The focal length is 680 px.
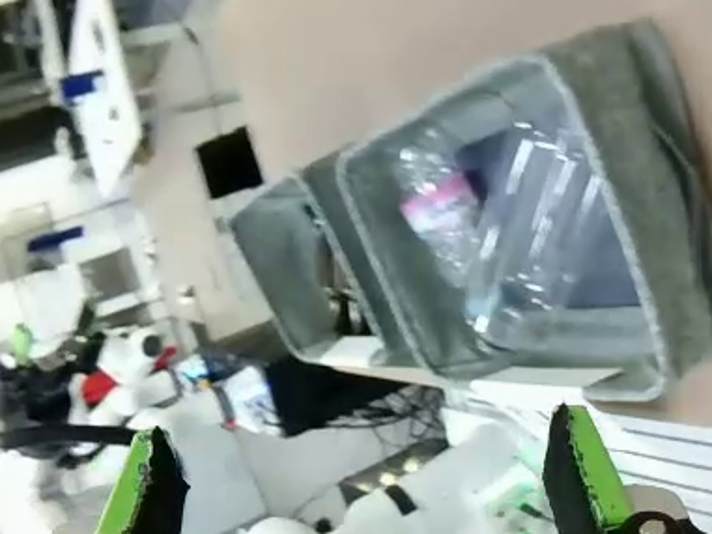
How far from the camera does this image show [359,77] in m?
0.713

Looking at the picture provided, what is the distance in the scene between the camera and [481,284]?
615 mm

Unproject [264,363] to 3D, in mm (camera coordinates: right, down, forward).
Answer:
(-245, 258, 1803)

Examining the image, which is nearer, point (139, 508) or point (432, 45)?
point (139, 508)

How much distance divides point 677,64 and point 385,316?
377mm

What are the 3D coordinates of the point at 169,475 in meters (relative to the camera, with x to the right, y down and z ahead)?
(-0.038, 0.042, 0.130)

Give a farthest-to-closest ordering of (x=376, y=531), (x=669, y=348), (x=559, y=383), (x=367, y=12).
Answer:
(x=376, y=531) > (x=367, y=12) > (x=559, y=383) > (x=669, y=348)

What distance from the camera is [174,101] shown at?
2.656 meters

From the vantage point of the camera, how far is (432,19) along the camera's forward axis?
1.875ft

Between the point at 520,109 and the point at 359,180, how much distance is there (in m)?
0.159

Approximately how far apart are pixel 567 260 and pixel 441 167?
0.149m

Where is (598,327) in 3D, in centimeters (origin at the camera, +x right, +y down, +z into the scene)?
(18.7, 4.6, 49.9)

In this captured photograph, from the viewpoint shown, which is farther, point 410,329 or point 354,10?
point 354,10

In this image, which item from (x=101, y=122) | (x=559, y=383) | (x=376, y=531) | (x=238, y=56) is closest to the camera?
(x=559, y=383)

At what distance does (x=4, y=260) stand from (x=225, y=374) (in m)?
4.000

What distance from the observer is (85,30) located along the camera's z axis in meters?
1.924

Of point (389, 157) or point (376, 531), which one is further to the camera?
point (376, 531)

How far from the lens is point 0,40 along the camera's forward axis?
206.39 inches

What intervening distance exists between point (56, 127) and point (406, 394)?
4570 mm

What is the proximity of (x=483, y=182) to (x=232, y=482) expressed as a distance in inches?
152.92

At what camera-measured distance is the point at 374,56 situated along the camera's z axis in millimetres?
676

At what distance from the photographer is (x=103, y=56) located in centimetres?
181.7

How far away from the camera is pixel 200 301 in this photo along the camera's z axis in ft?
9.011
